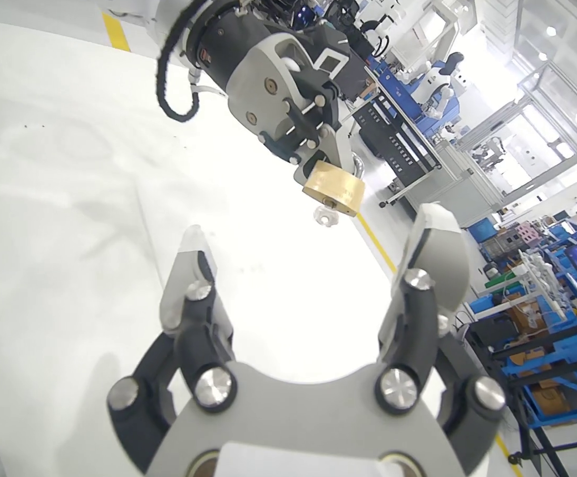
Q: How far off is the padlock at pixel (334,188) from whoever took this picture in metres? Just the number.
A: 0.19
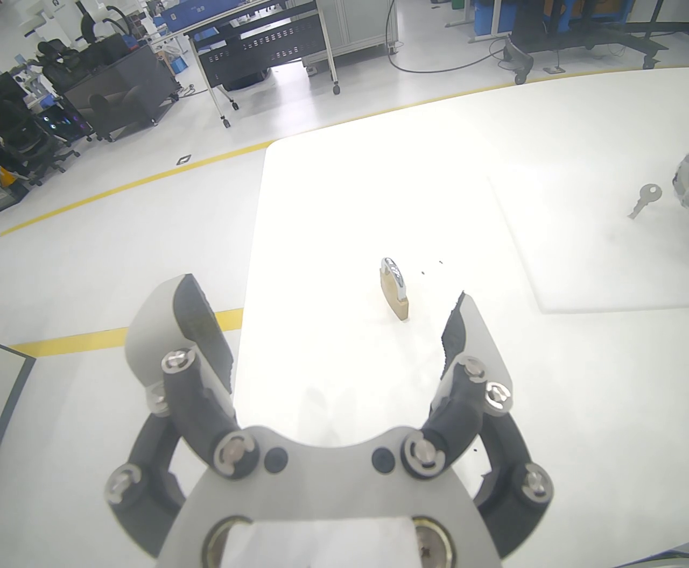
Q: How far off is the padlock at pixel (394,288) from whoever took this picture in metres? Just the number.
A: 0.23
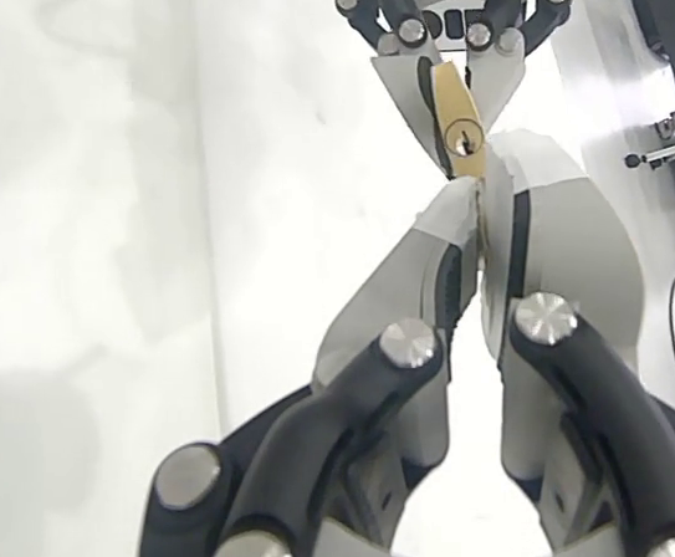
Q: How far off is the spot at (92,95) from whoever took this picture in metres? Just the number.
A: 0.27
